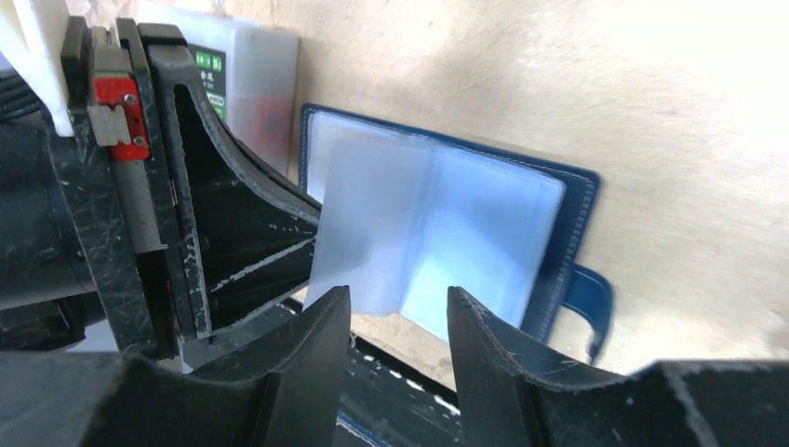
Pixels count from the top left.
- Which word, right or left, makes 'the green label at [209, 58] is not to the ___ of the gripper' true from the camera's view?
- Right.
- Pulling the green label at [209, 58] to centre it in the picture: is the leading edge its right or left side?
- Right.
